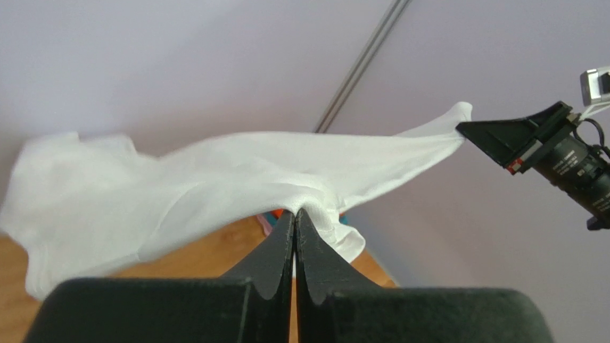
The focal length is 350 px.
Distance of the spot at 230,28 from the lens (centimetres)? Answer in JSON.
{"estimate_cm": 59.9}

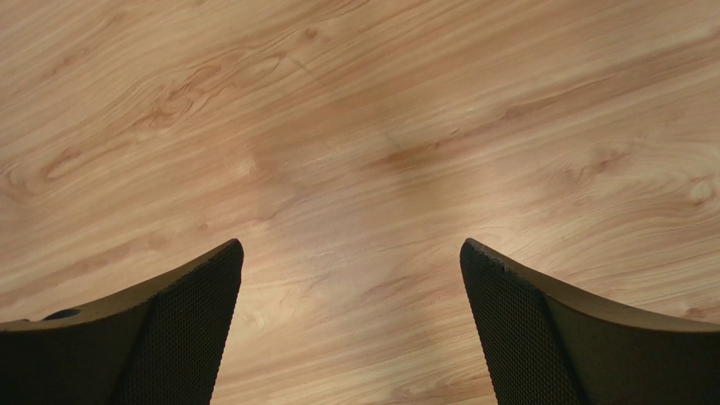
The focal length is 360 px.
Distance of the spot at 551,242 from the lens (centimetres)? Answer in JSON.
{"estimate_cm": 26.0}

